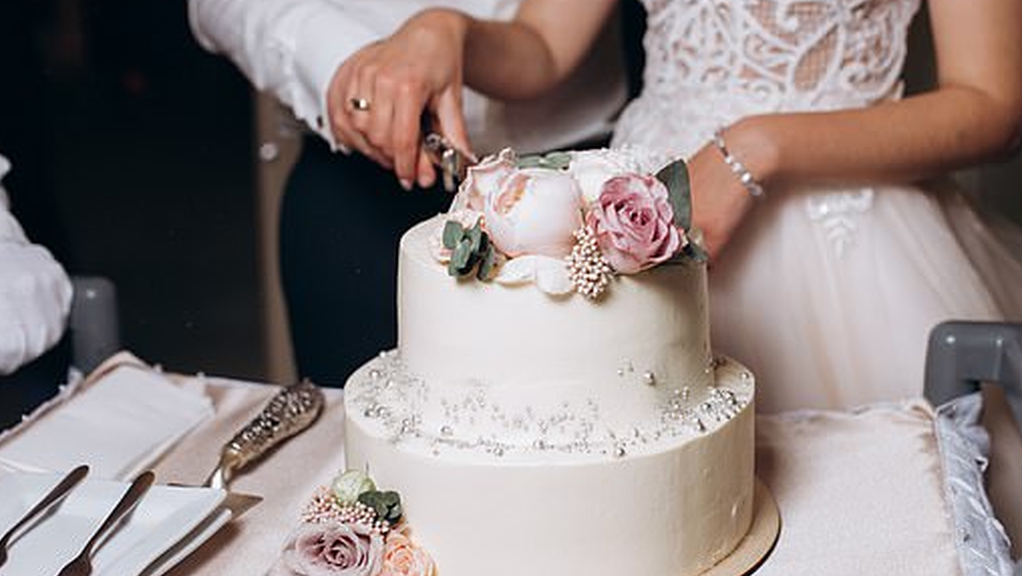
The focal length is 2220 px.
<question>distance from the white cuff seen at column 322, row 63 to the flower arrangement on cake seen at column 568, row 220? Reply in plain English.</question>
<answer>A straight line from the white cuff seen at column 322, row 63 to the flower arrangement on cake seen at column 568, row 220 would be 0.61 m long.</answer>
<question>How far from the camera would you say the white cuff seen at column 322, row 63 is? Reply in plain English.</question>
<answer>The white cuff seen at column 322, row 63 sits 1.88 m from the camera.</answer>
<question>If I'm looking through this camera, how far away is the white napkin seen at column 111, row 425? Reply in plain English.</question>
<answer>Looking through the camera, the white napkin seen at column 111, row 425 is about 1.58 m away.</answer>
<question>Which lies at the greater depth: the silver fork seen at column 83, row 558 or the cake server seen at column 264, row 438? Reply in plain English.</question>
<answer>Of the silver fork seen at column 83, row 558 and the cake server seen at column 264, row 438, the camera is farther from the cake server.</answer>
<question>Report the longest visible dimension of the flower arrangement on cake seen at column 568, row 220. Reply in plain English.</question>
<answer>The overall length of the flower arrangement on cake seen at column 568, row 220 works out to 0.15 m.</answer>
